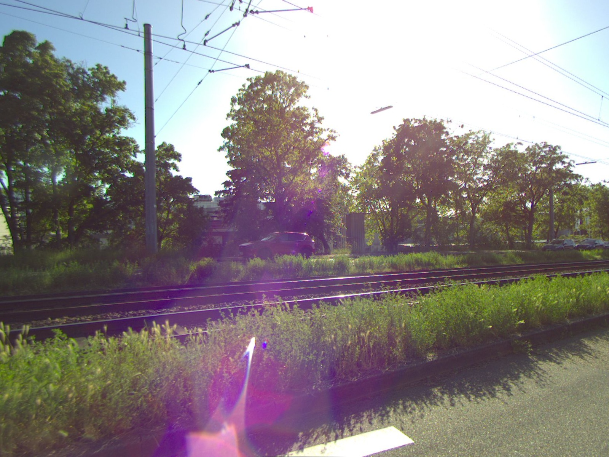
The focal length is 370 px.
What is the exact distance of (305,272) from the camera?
12778 millimetres

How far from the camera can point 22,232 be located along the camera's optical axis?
20.3 meters

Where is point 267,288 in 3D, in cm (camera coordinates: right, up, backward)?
(-107, -167, -1073)

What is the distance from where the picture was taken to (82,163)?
18.8 metres

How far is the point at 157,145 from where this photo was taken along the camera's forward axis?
23736 millimetres

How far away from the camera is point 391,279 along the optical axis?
1150cm

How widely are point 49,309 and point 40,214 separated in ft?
51.2

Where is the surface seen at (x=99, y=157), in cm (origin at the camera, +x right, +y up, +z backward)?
(-1193, 400, -2177)

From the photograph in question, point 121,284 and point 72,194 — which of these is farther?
point 72,194

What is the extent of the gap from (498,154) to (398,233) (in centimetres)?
1307

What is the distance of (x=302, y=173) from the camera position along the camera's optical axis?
1040 inches

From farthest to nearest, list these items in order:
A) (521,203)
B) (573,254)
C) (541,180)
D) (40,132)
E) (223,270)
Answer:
(521,203) → (541,180) → (573,254) → (40,132) → (223,270)

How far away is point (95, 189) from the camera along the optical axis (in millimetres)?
21602

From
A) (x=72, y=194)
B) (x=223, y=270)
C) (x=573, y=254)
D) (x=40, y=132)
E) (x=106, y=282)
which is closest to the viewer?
(x=106, y=282)

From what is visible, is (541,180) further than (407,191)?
Yes

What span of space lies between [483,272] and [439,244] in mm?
27863

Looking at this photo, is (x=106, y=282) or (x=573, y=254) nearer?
(x=106, y=282)

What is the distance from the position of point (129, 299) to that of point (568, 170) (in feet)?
166

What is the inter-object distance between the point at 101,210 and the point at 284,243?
38.0 feet

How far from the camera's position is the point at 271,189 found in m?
27.1

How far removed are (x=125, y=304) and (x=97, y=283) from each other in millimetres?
1698

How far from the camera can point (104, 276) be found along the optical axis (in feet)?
31.8

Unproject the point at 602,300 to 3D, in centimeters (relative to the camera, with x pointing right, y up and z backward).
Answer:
(570, -132, -721)
